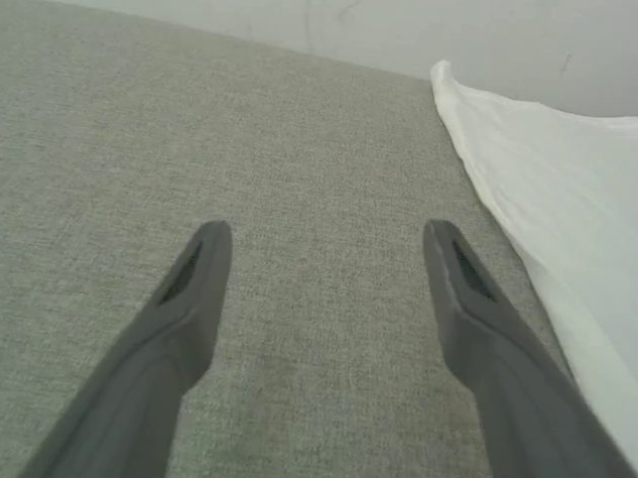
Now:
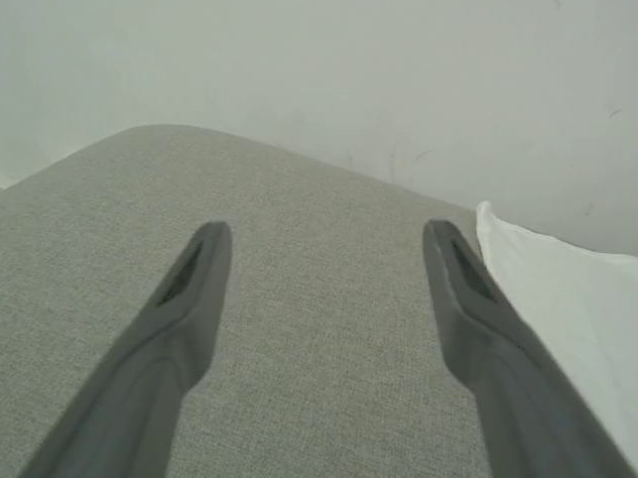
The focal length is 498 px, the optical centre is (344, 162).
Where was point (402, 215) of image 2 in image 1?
[326, 95]
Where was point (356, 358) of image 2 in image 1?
[236, 389]
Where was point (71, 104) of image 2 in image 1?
out of view
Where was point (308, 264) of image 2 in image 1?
[150, 200]
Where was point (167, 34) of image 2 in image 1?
out of view
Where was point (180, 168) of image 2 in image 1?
out of view
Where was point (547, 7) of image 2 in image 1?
out of view
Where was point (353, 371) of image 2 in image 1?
[229, 424]
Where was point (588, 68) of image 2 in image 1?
out of view
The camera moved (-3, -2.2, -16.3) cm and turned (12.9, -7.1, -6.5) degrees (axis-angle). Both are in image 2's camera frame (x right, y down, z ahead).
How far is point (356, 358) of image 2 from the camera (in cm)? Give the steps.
In image 1: (236, 389)
Lens distortion: small
Without the rotation = (236, 389) rotated by (-12.9, 7.1, 6.5) degrees = (254, 522)
Shift in y = 522 - 358 = 164 px
Pixels from centre = 522 - 162 = 360 px
Depth = (focal length · move down - pixels from centre · move ahead) / shift = (498 · (-2.2) - 360 · (-16.3)) / 164 = (-1095.6 - (-5868)) / 164 = 4772.4 / 164 = 29.1 cm
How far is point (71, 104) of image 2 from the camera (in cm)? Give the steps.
In image 1: out of view, so can't triangulate
Depth ≈ 70.7 cm
